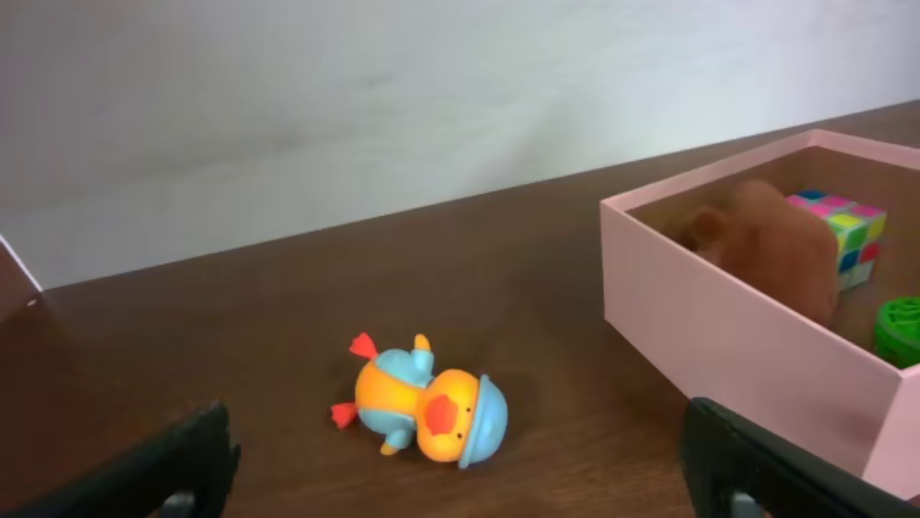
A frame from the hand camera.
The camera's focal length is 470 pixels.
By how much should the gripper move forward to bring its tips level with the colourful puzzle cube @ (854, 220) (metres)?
approximately 0.218 metres
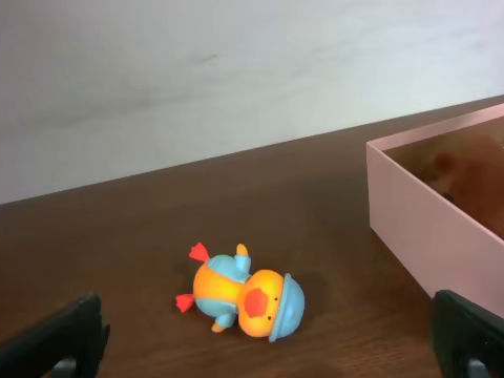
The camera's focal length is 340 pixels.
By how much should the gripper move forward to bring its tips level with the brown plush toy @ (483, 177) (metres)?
approximately 0.186 metres
